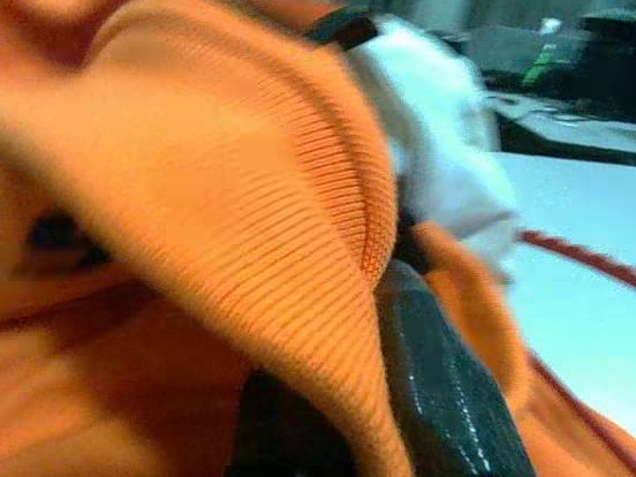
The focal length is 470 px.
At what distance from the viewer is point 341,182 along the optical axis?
2.80 inches

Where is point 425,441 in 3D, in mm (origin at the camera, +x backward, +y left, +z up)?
(-57, -13, -25)

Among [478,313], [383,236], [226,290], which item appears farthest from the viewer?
[478,313]

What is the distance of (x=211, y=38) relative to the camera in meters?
0.07

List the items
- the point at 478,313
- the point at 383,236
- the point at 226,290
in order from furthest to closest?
the point at 478,313 → the point at 383,236 → the point at 226,290

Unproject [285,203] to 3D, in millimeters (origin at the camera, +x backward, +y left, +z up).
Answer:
(-59, 4, 4)

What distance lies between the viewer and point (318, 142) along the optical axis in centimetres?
7.1

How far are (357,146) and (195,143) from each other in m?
0.02

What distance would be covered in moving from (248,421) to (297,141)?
0.04 meters

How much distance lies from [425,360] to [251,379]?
2.4 cm

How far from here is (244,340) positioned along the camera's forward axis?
53 millimetres

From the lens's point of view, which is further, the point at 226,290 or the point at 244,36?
the point at 244,36

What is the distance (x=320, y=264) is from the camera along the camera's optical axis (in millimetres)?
58

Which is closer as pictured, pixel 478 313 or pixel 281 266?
pixel 281 266

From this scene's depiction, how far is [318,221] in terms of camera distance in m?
0.06

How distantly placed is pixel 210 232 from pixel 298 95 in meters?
0.03

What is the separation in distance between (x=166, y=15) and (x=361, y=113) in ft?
0.13

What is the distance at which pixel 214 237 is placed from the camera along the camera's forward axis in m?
0.06

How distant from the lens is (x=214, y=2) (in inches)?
3.21

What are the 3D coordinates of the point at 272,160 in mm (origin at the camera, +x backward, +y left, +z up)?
(-63, 6, 11)

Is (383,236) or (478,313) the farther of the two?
(478,313)

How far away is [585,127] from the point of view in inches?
37.63
